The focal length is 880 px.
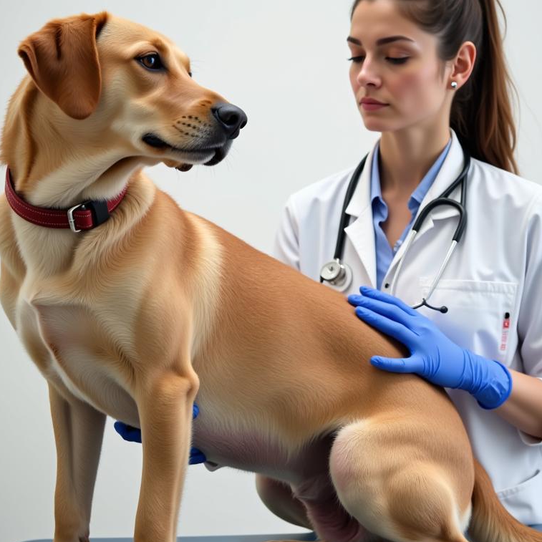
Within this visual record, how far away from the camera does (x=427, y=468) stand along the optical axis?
54.0 inches

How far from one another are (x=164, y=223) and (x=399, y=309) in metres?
0.49

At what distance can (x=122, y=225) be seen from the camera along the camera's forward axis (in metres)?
1.29

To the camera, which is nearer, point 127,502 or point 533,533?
point 533,533

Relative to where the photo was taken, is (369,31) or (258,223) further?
(258,223)

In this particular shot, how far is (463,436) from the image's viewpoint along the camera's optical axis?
58.3 inches

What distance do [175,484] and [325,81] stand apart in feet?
6.75

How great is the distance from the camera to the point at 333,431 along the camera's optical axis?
4.76 ft

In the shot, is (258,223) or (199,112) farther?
(258,223)

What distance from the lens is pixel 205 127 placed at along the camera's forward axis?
1235mm

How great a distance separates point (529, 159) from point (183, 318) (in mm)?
2179

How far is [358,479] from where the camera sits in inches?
53.4

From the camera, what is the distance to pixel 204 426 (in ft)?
4.65

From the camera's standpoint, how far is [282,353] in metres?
1.42

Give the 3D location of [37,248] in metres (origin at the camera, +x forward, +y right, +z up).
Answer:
(1.28, -0.33, 0.03)

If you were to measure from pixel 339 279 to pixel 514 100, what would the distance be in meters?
1.43

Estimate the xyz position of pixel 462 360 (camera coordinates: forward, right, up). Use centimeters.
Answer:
(159, 35, -16)

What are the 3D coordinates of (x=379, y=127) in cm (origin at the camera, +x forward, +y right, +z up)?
(180, 22, 29)

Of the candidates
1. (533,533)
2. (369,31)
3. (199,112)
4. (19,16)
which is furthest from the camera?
(19,16)

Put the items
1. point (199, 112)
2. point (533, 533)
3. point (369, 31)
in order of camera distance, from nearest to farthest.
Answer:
point (199, 112), point (533, 533), point (369, 31)

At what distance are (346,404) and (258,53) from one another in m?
1.86

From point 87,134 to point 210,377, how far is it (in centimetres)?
42

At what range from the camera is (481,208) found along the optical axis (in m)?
1.81
